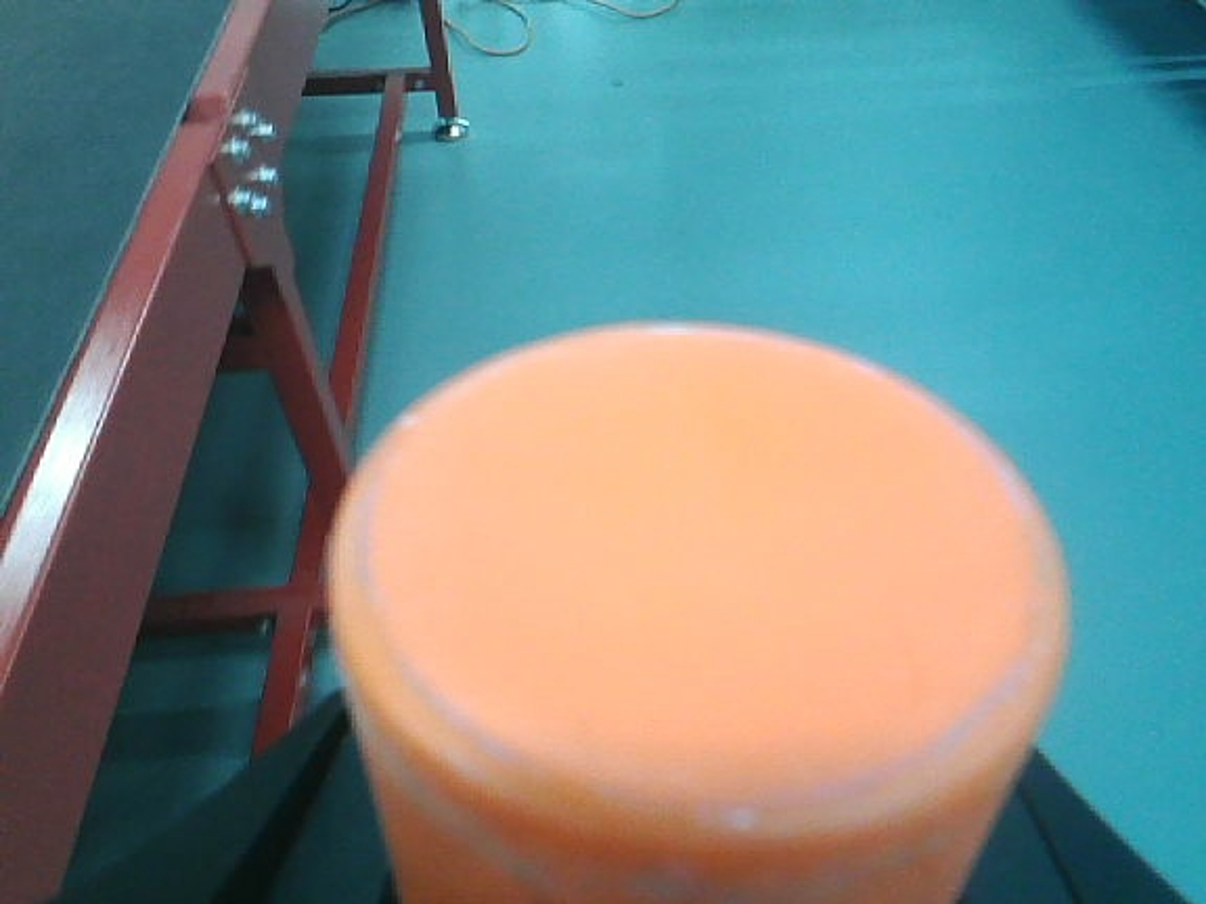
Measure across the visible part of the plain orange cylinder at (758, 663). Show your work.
Actual size ≈ 5.1 cm
Endpoints: (342, 663), (1062, 663)
Size in pixels = 1062 - 342 = 720 px
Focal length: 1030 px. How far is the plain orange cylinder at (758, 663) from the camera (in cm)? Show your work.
Depth = focal length · actual size / size in pixels = 1030 · 5.1 / 720 = 7.3 cm
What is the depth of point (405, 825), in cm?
7.6
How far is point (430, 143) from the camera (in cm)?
214.9
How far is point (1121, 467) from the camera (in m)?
1.530
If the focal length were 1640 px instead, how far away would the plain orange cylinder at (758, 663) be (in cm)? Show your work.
Depth = focal length · actual size / size in pixels = 1640 · 5.1 / 720 = 11.6 cm
